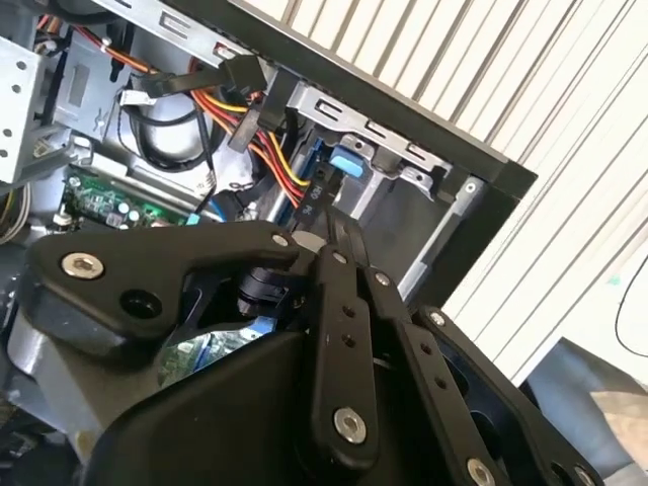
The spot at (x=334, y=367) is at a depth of 2.9 inches.
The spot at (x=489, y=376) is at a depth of 3.9 inches.
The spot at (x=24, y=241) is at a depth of 14.1 inches.
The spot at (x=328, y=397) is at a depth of 2.6 inches.
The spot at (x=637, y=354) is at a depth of 25.1 inches.
